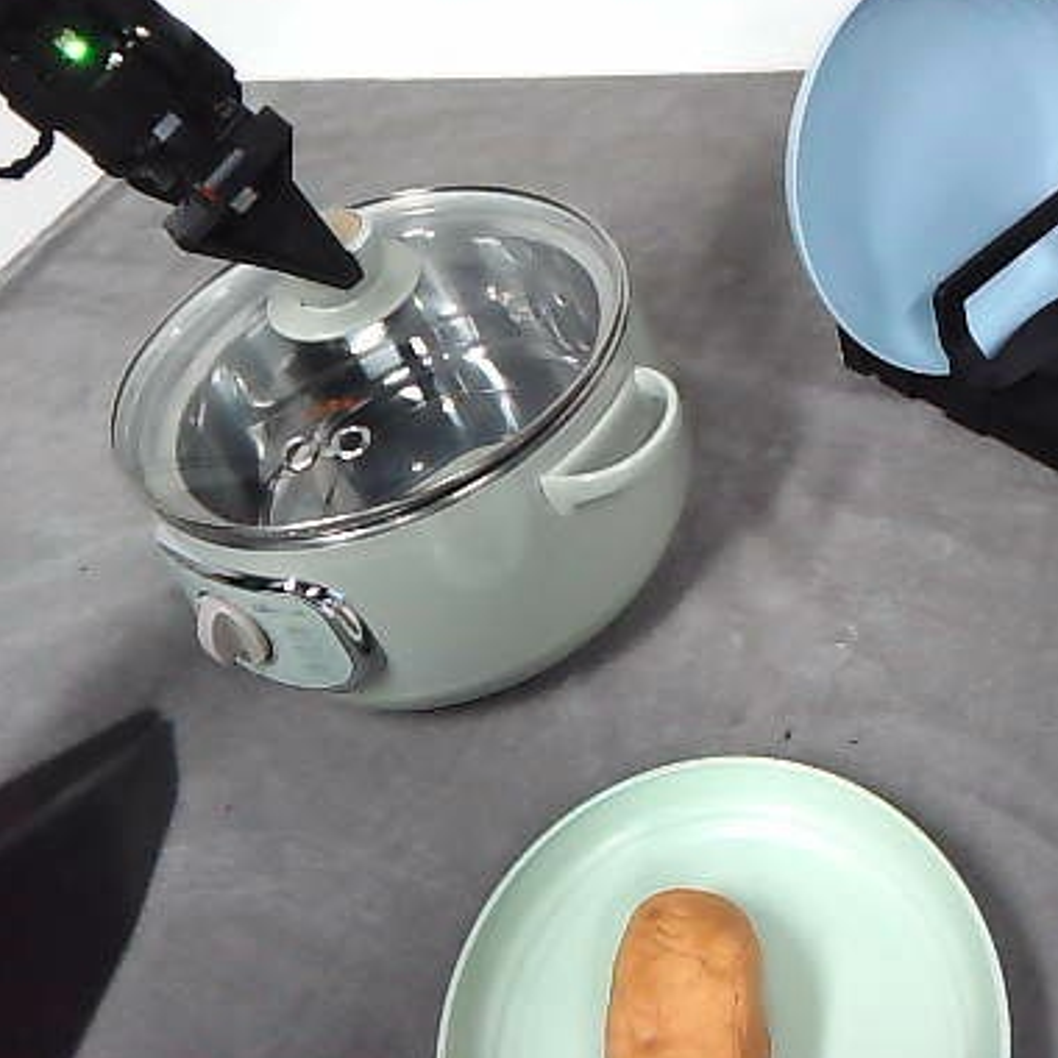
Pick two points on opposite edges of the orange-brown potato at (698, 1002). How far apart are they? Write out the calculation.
Physical size ≈ 5.0 cm
Edges: (611, 1002), (761, 1002)
Size in pixels = 761 - 611 = 150 px
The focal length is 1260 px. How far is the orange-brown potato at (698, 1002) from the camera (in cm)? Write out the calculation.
Distance = focal length * physical size / size in pixels = 1260 * 5.0 / 150 = 42.0 cm
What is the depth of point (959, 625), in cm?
55.3
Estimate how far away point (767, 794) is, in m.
0.501
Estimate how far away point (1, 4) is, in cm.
41.7
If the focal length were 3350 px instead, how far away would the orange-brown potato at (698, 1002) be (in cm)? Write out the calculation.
Distance = focal length * physical size / size in pixels = 3350 * 5.0 / 150 = 111.7 cm
